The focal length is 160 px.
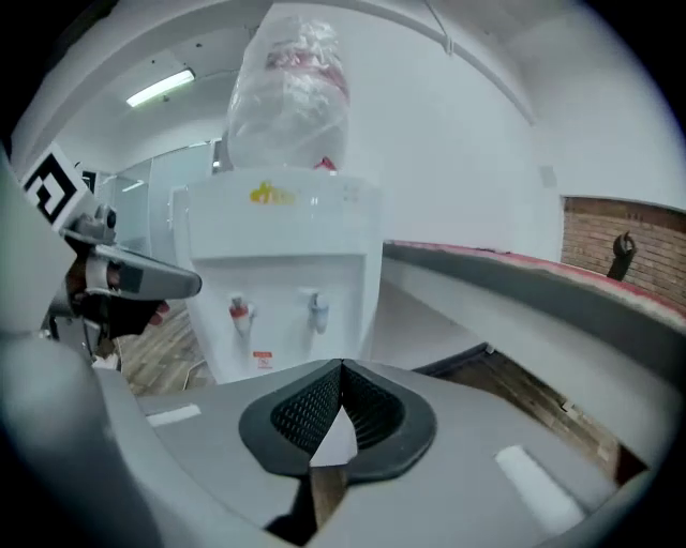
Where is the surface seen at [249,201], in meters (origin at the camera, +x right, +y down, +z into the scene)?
(-0.110, -0.088, 0.163)

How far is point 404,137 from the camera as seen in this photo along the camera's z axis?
0.452 metres

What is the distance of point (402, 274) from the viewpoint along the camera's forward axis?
0.784 feet

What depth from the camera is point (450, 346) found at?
0.745m

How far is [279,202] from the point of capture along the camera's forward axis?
0.171m

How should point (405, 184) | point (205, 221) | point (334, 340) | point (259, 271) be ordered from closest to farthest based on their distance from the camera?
point (205, 221) < point (259, 271) < point (334, 340) < point (405, 184)

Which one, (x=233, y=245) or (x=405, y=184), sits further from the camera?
(x=405, y=184)

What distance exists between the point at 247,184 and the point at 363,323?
24.7cm

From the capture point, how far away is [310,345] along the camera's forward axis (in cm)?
26.5

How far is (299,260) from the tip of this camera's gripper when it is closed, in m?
0.147

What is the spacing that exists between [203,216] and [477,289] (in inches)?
11.94

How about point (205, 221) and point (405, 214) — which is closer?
point (205, 221)

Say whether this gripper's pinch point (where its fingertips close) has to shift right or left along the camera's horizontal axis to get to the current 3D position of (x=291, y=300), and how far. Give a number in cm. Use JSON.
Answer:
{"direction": "left", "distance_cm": 7.4}

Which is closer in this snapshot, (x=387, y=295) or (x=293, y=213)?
(x=293, y=213)

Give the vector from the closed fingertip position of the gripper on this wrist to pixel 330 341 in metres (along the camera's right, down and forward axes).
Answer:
(-0.016, 0.059, 0.162)

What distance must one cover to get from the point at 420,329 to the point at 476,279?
2.048 ft

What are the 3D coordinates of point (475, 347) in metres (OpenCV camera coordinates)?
(0.839, 0.449, 0.825)

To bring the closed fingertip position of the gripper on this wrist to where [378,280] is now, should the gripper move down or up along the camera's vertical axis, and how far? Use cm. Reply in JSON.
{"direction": "up", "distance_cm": 4.8}

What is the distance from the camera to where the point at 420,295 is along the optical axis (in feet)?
0.667

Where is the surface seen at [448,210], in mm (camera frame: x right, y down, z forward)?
(422, -272, 563)

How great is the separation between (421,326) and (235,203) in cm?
74.2

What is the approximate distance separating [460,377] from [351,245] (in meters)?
1.060

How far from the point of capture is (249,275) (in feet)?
0.694

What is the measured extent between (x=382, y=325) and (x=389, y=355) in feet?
0.577

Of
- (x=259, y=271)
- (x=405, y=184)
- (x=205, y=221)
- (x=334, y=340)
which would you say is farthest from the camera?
(x=405, y=184)

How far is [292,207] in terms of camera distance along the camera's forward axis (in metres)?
0.176

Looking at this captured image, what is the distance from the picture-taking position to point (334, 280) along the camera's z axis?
9.33 inches
